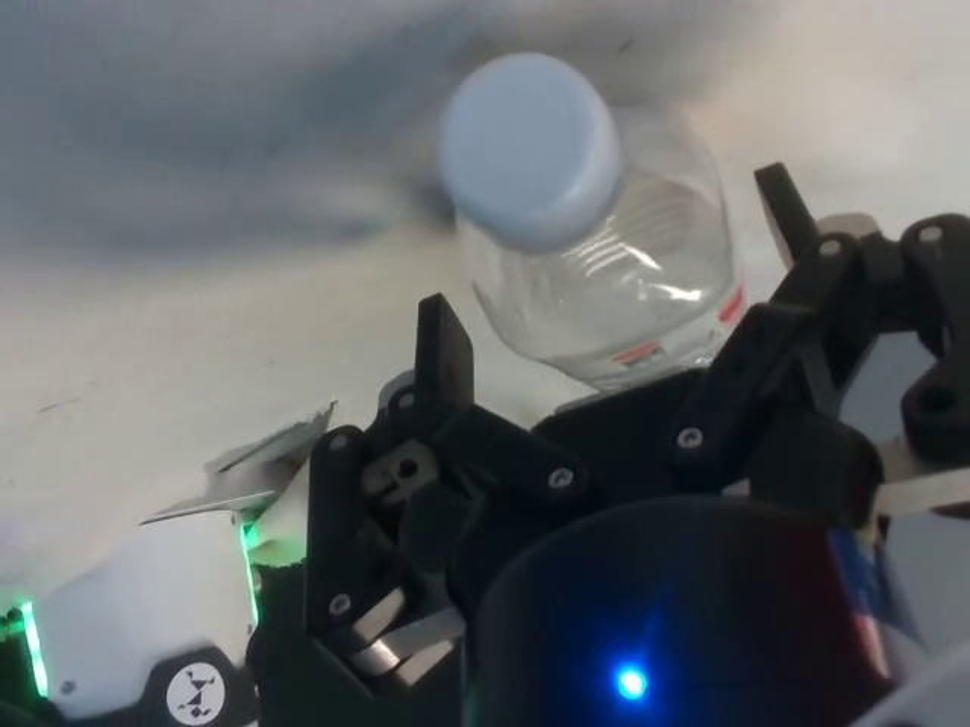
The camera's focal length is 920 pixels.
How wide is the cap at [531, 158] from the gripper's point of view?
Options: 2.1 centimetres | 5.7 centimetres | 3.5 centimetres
3.5 centimetres
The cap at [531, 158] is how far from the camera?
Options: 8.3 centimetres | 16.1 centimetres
16.1 centimetres
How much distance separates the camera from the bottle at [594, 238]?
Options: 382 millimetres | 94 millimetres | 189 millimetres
189 millimetres
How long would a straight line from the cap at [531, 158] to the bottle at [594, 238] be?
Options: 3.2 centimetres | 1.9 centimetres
3.2 centimetres
